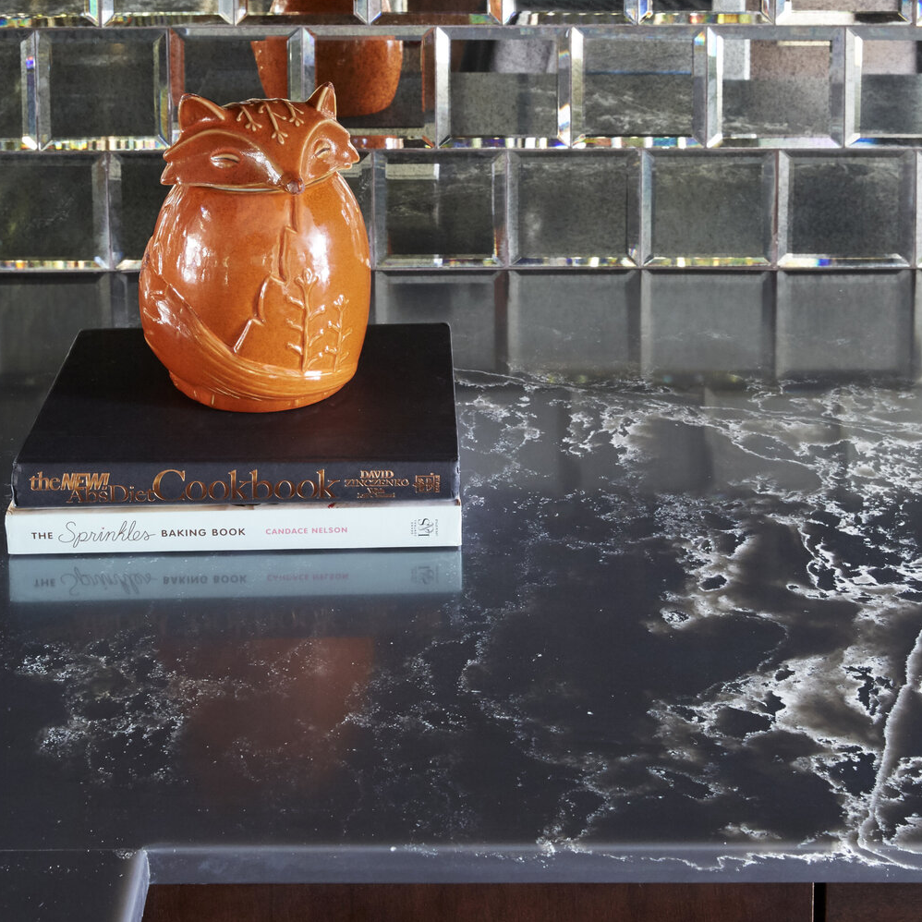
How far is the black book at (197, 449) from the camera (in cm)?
105.6
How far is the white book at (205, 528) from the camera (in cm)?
105.4
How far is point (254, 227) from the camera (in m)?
1.109
